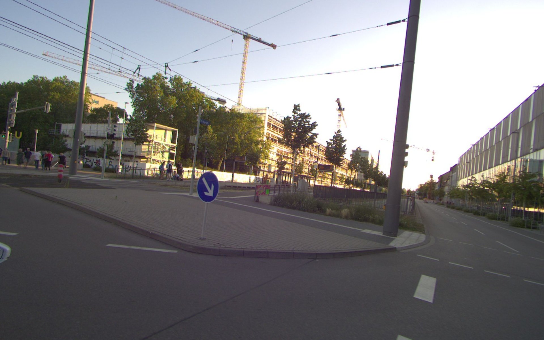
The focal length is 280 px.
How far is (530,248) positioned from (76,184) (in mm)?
21929

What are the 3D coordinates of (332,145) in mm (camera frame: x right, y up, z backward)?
(5797, 3027, -27260)

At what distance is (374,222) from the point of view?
13.5 m

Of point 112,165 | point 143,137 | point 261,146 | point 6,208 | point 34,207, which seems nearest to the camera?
point 6,208

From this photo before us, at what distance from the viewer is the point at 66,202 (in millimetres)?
7700

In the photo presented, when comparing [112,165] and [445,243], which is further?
[112,165]

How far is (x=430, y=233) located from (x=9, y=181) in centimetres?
1867

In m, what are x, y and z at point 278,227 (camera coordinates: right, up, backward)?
(0.16, -1.36, -7.95)

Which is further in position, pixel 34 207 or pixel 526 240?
pixel 526 240

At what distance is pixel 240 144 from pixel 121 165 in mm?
32163

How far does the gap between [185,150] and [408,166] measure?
67765 mm

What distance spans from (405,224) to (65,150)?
64550 mm

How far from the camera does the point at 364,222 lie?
44.1 feet

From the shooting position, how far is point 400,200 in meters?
9.57

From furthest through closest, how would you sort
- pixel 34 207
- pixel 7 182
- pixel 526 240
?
pixel 526 240
pixel 7 182
pixel 34 207

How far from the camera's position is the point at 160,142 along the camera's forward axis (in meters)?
48.0

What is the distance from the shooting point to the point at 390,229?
31.2ft

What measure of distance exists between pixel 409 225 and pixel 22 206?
577 inches

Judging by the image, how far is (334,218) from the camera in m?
13.3

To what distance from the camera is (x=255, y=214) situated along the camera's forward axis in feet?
34.3

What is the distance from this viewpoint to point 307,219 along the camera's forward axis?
36.8ft

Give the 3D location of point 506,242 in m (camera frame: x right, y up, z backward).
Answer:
(11.51, -3.06, -13.78)

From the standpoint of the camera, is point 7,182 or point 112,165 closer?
point 7,182
